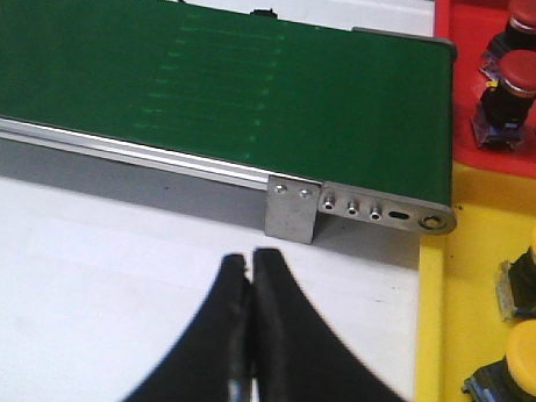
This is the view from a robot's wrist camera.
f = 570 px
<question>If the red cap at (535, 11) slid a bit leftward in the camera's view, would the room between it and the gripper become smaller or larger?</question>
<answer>Smaller</answer>
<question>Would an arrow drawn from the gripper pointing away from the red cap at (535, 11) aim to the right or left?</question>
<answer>Left</answer>
